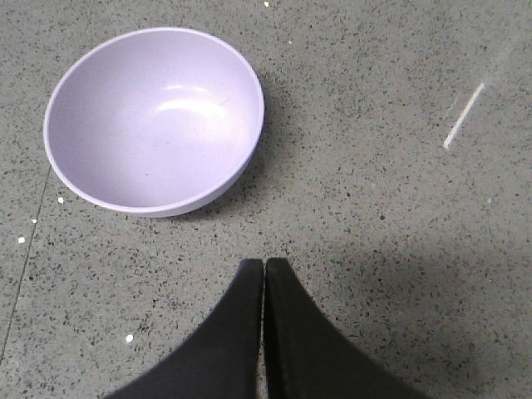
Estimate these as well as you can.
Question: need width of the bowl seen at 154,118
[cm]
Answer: About 13.3 centimeters across.

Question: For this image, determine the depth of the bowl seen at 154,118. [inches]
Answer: Its depth is about 12.0 inches.

